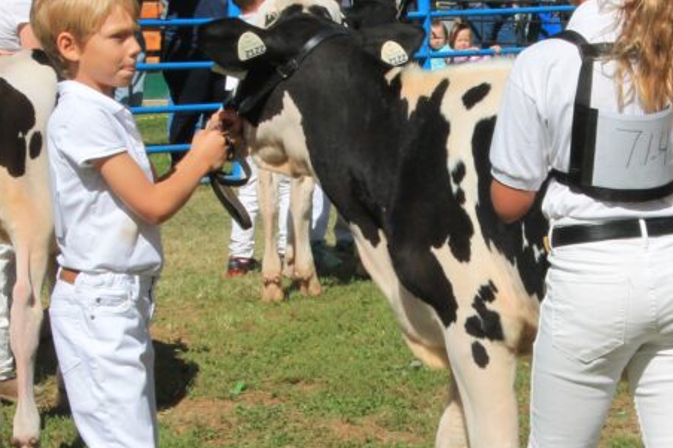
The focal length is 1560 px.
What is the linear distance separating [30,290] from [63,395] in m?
0.96

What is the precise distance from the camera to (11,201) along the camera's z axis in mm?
6460

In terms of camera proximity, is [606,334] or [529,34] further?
[529,34]

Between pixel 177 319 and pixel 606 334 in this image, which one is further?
pixel 177 319

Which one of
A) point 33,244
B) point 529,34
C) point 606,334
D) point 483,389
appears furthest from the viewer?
point 529,34

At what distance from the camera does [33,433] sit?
622cm

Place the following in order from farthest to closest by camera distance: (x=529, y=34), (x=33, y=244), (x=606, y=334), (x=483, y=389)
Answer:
(x=529, y=34)
(x=33, y=244)
(x=483, y=389)
(x=606, y=334)

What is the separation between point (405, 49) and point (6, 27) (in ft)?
9.99

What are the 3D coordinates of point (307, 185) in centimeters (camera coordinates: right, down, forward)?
(-17, -23, 920)

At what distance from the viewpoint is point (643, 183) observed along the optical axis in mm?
3448

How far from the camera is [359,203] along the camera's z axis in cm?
476

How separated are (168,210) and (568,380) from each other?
1344 mm

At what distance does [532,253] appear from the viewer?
4196 millimetres

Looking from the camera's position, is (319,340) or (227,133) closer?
(227,133)

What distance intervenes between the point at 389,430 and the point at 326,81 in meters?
2.27

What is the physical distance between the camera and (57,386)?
7.50 meters

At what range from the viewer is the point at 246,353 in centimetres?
807

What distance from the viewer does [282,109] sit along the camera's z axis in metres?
4.92

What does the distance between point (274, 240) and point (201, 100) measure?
497cm

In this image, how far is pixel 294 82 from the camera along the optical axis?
16.0 feet

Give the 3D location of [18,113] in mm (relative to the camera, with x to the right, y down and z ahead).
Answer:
(-1288, -448, 6429)

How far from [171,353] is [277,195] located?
71.8 inches

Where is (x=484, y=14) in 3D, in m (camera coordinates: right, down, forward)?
(1.26, -1.79, 13.18)
